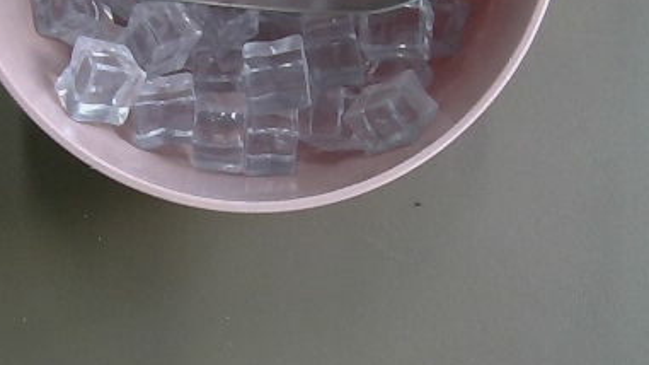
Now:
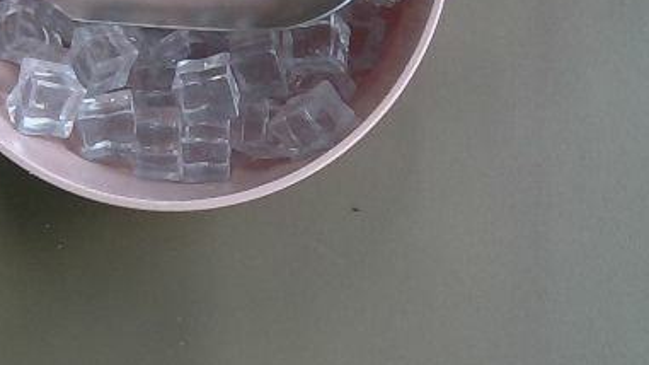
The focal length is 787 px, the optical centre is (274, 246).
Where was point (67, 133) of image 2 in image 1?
[121, 120]
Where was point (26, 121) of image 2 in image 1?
[80, 107]
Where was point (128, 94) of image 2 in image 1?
[189, 78]
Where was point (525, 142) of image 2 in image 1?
[599, 137]
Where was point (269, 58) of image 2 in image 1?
[348, 44]
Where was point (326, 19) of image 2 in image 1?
[415, 3]
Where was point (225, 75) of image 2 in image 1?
[300, 62]
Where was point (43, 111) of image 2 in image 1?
[97, 96]
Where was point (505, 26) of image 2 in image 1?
[582, 11]
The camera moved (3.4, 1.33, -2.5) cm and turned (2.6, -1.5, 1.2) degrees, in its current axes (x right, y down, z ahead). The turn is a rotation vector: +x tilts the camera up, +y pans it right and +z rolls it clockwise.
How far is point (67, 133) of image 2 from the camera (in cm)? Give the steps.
Same point in image 1: (121, 120)
Lens distortion: small
Without the rotation = (121, 120) rotated by (-2.6, 1.5, -1.2) degrees = (141, 160)
Disparity in x = 141 − 67 = 74 px
Pixels from centre = 141 − 274 = -133 px
Depth = (focal length × move right − pixels from centre × move ahead) / disparity = (787 × 3.4 − (-133) × (-2.5)) / 74 = (2675.8 − 332.5) / 74 = 2343.3 / 74 = 31.7 cm
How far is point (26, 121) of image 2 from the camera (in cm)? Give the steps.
Same point in image 1: (80, 107)
Lens distortion: small
Without the rotation = (80, 107) rotated by (-2.6, 1.5, -1.2) degrees = (101, 148)
Disparity in x = 101 − 26 = 75 px
Pixels from centre = 101 − 274 = -173 px
Depth = (focal length × move right − pixels from centre × move ahead) / disparity = (787 × 3.4 − (-173) × (-2.5)) / 75 = (2675.8 − 432.5) / 75 = 2243.3 / 75 = 29.9 cm
